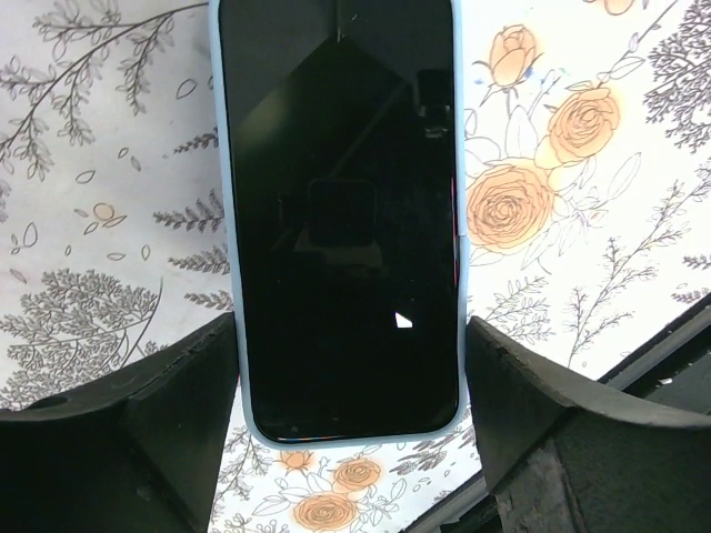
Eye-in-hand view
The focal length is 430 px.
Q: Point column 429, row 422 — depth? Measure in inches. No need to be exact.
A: It's roughly 6 inches from the lens.
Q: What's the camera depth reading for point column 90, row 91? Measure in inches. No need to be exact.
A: I'd estimate 6 inches.
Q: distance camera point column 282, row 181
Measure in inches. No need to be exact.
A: Close to 5 inches.
